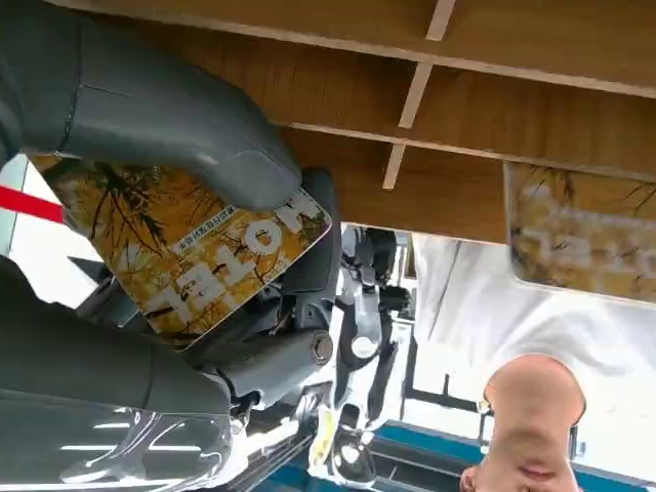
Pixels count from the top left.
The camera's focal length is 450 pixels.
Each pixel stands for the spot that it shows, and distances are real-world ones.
Q1. How far is pixel 355,447 to pixel 364,360?
A1. They're about 0.48 meters apart.

Q2. For the log: distance between pixel 94,271 and pixel 383,356?
A2. They're about 1.19 meters apart.

Q3. I'd like to know the distance between pixel 361,312 and pixel 355,292.
A3. My estimate is 0.09 meters.

Q4. I'd like the distance from the camera to pixel 383,356.
A4. Pixel 383,356 sits about 1.89 meters away.

Q5. 3 meters: is pixel 355,447 farther than that from the camera?
A5. Nope.

Q6. Tell me the distance from the camera to pixel 364,360.
A6. It's 1.76 meters away.

Q7. Determine whether pixel 361,312 is positioned at a distance of less than 4 meters from the camera.
A7. Yep.

Q8. Does the camera see pixel 349,340 from a shorter distance than pixel 94,271?
A8. Nope.

